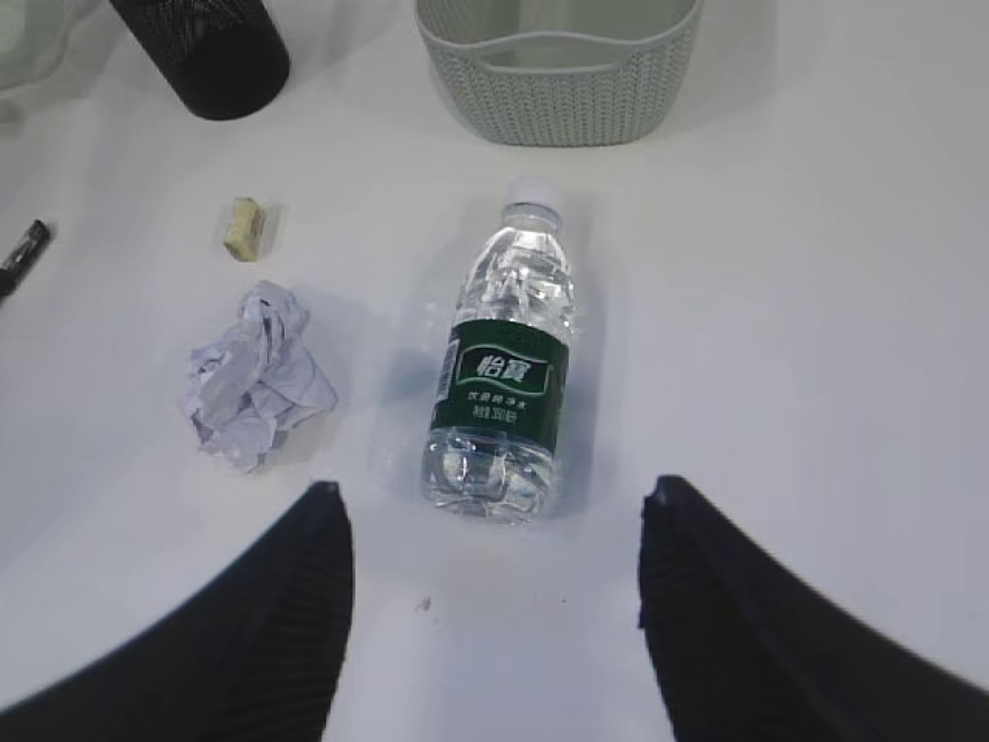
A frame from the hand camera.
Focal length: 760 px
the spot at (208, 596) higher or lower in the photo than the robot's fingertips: Lower
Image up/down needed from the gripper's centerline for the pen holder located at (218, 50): Up
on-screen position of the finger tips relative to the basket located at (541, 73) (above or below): Below
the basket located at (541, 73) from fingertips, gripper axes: 1.3 in to the right, 1.5 in up, 12.1 in forward
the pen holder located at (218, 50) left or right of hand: Left
